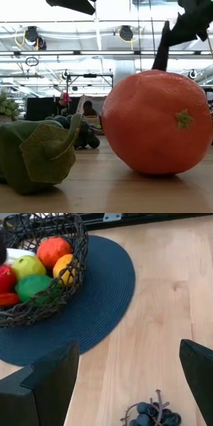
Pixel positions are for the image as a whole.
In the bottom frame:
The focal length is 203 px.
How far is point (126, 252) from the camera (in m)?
0.48
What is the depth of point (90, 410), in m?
0.31
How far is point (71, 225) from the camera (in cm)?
46.8
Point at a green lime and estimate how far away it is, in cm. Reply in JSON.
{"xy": [34, 287], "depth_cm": 38.3}
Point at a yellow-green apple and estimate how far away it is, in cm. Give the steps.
Position in the image: (28, 265)
Edges: (13, 270), (42, 263)
Size in the image = sqrt((42 - 13)^2 + (270 - 263)^2) = 30 px
Actual size ≈ 6.2 cm
Distance from the camera = focal length * actual size / size in the image = 203 * 6.2 / 30 = 42.0 cm
